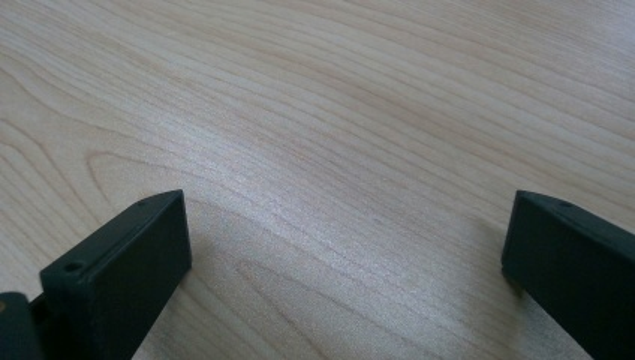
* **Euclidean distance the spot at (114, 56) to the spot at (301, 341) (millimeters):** 133
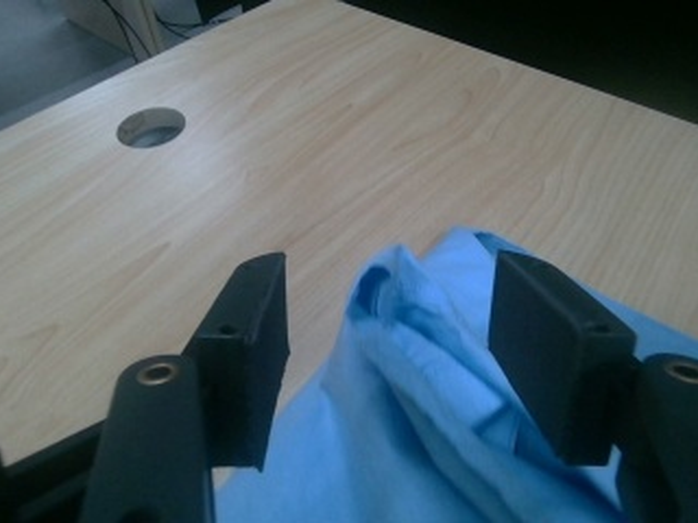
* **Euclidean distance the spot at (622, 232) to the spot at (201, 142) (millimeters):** 278
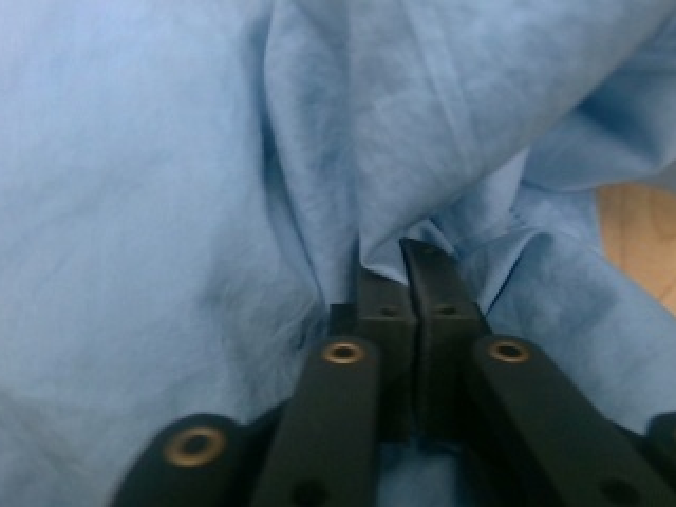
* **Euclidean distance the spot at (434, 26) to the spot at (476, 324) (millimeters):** 49
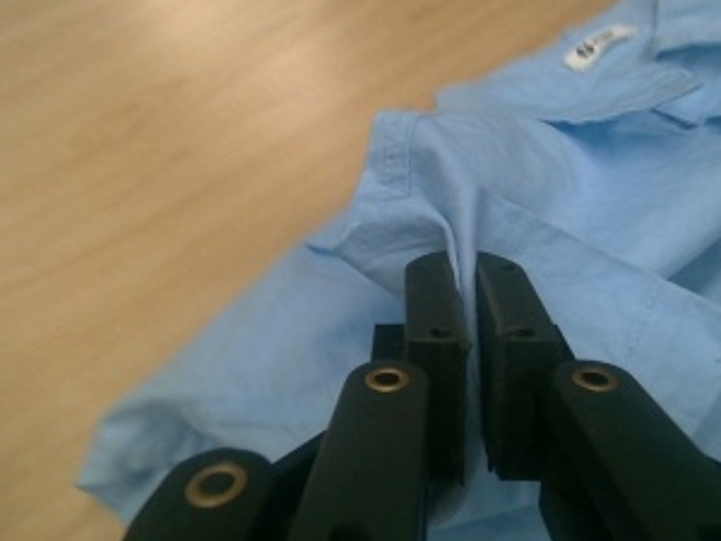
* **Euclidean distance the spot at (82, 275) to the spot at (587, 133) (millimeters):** 194
